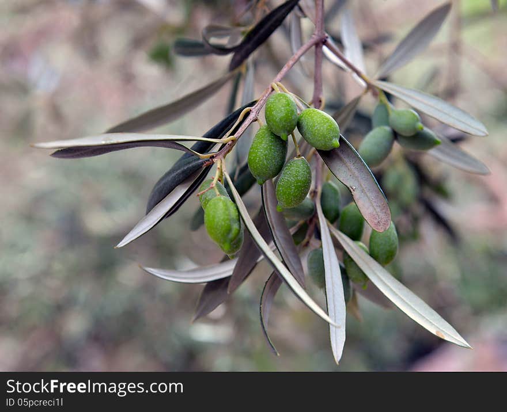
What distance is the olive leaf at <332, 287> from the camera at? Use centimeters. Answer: approx. 27.8 centimeters
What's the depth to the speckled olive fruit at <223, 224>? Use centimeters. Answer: approx. 24.1 centimeters
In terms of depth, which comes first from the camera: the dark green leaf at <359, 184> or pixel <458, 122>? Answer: the dark green leaf at <359, 184>
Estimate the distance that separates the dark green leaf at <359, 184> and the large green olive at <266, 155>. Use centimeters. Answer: approx. 3.6 centimeters
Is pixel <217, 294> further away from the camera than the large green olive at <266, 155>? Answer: yes
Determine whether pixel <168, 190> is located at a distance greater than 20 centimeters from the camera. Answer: yes
